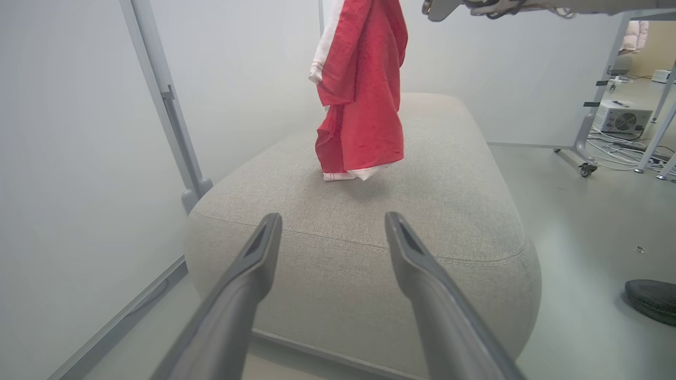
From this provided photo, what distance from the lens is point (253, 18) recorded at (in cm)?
83.5

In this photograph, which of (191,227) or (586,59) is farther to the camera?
(586,59)

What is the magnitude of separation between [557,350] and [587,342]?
6.8 cm

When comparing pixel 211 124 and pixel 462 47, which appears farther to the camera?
pixel 462 47

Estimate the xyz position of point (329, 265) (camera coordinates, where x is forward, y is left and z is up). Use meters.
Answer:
(0.327, 0.008, -0.103)

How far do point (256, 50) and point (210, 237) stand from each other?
28.93 inches

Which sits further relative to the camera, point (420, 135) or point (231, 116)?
point (231, 116)

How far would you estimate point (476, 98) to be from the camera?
1.16 m

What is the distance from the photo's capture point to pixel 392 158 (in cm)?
33.5

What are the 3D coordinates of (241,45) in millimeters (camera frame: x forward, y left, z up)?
(800, 294, 432)

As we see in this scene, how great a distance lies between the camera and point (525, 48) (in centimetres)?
101.1

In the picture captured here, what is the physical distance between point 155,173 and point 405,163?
55.7cm

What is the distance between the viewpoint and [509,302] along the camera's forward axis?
0.919ft

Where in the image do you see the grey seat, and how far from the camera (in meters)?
[433,211], 0.332 meters

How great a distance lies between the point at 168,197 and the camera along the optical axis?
24.92 inches

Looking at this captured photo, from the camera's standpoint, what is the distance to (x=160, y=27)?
55.1 cm

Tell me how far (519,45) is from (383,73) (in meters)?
1.08

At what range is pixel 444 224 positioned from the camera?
12.47 inches
